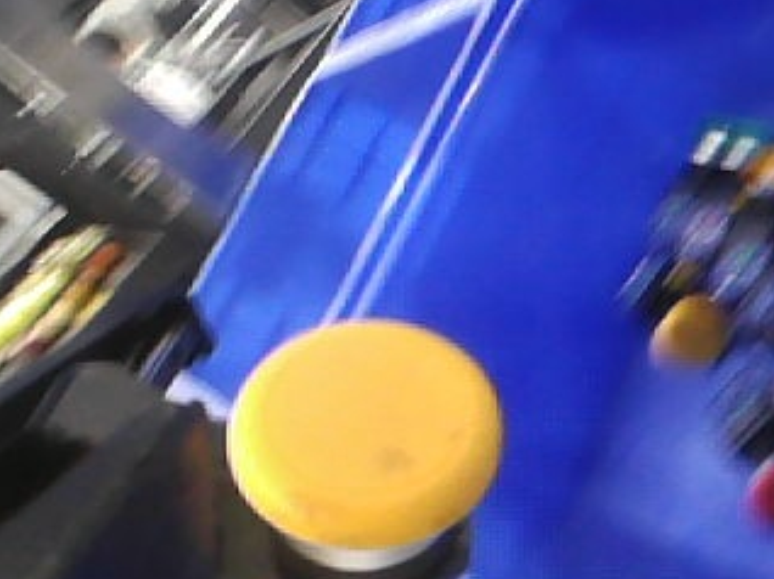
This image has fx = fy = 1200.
### How much jaw opening does the yellow button at (366, 431) require?
approximately 0.038 meters

### Find the depth of the yellow button at (366, 431).
approximately 0.171 meters

